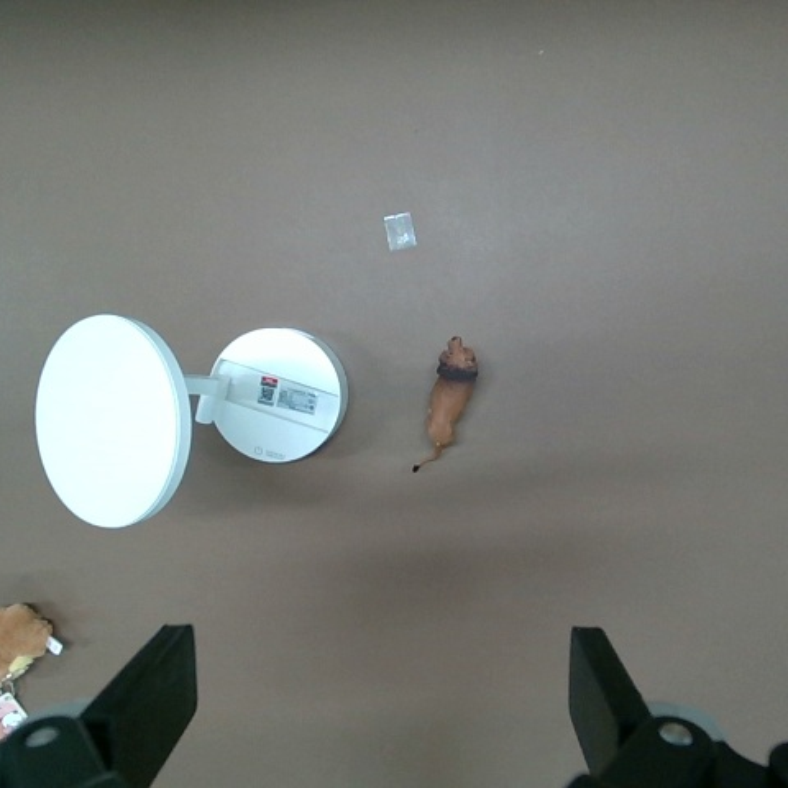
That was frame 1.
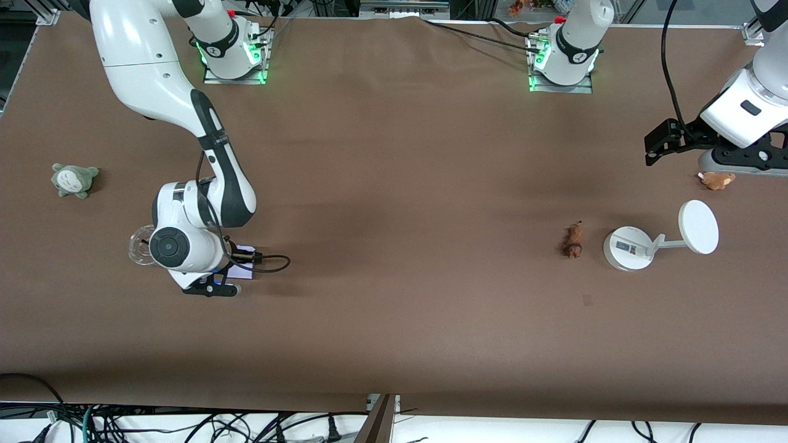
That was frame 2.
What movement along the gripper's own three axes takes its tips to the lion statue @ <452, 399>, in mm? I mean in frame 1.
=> Head 32 millimetres right, 32 millimetres up and 361 millimetres forward.
